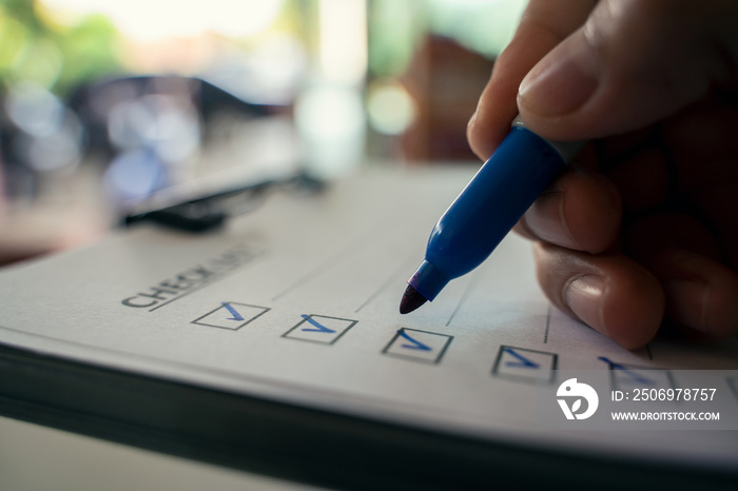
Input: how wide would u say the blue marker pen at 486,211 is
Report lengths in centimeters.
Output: ~1.1 centimeters.
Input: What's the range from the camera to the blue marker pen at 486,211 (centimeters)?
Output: ~11.3 centimeters.
